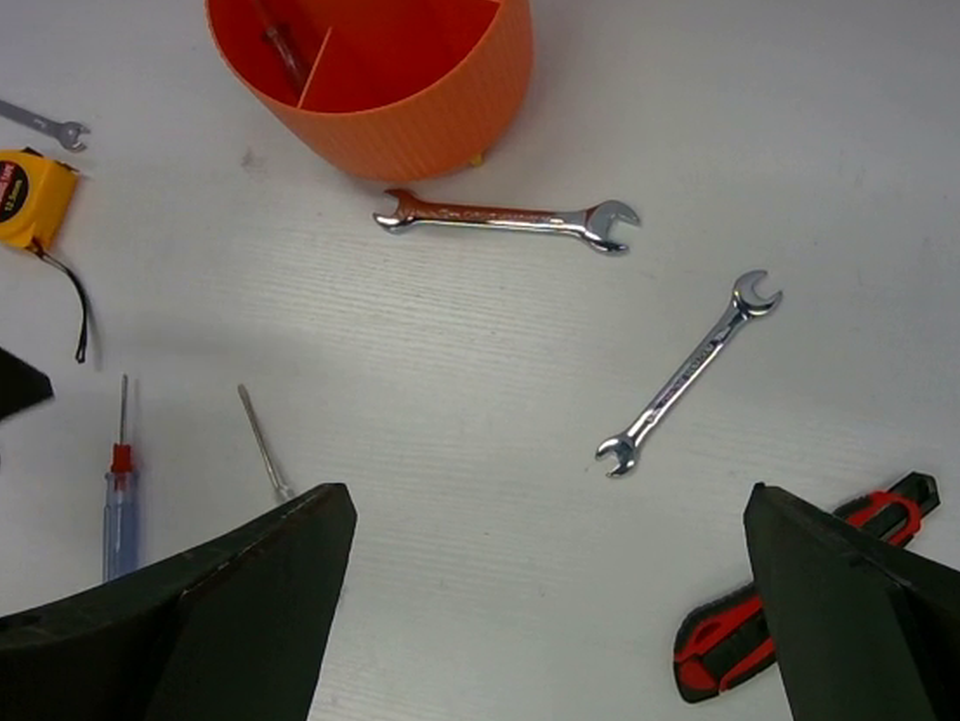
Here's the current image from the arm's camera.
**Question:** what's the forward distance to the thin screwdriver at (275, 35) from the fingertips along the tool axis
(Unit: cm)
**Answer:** Approx. 28.2 centimeters

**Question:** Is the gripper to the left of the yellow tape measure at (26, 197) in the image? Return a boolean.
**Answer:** False

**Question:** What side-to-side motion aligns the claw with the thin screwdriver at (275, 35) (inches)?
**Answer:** 5.4 inches left

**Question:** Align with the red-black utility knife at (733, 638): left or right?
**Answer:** Right

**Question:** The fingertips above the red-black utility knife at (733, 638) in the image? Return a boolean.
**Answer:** True

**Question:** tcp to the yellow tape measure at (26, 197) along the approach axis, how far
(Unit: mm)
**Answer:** Approx. 271 millimeters

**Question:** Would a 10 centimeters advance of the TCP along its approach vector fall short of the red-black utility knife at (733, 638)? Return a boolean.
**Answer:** False

